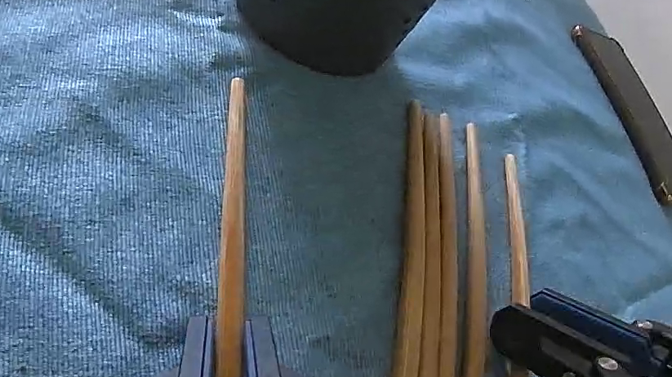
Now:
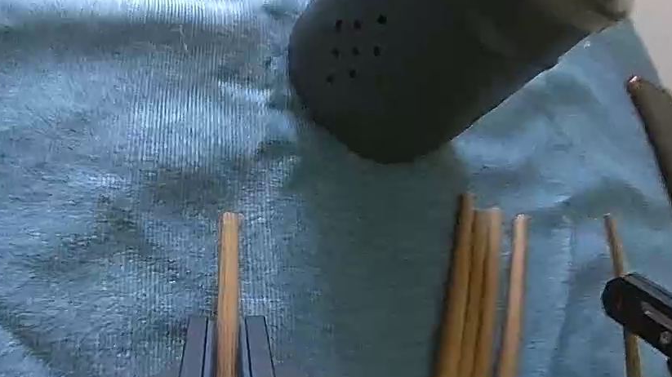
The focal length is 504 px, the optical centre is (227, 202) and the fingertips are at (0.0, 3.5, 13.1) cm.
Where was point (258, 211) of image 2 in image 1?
[214, 110]
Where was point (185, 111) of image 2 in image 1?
[145, 33]
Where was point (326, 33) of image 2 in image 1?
out of view
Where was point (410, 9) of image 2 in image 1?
out of view
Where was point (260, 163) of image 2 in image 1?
[213, 73]
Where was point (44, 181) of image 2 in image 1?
[20, 88]
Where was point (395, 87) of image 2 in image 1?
out of view
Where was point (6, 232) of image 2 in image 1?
out of view
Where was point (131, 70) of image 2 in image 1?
[97, 4]
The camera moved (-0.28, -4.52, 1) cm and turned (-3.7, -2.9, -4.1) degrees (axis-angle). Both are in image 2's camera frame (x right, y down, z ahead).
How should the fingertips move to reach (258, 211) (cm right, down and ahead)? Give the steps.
Same point in image 1: (214, 110)
Lens distortion: small
Without the rotation = (214, 110) rotated by (3.7, 2.9, 4.1) degrees = (247, 76)
Shift in y = 76 − 211 = -135 px
Pixels from centre = 76 − 202 = -126 px
Depth = (focal length × move down − pixels from centre × move ahead) / shift = (504 × (-4.52) − (-126) × 1) / (-135) = (-2278.08 − (-126)) / (-135) = -2152.08 / (-135) = 15.9 cm
Right of the camera = (x − centre x) × depth / focal length = (258 − 227) × 15.9 / 504 = 1.0 cm
Down from the camera = (y − centre y) × depth / focal length = (211 − 202) × 15.9 / 504 = 0.3 cm
Offset = (right, down, depth) − fingertips = (1.0, 0.3, 15.9) − (0.0, 3.5, 13.1) = (1.0, -3.2, 2.8) cm
Between the fingers? no
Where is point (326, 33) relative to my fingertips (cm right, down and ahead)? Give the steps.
Same point in image 1: out of view, so can't triangulate
Depth ≈ 15.3 cm
Right of the camera ≈ 3.2 cm
Down from the camera ≈ -5.4 cm
Offset = (right, down, depth) − fingertips = (3.2, -5.4, 15.3) − (0.0, 3.5, 13.1) = (3.2, -8.9, 2.2) cm
Between the fingers? no
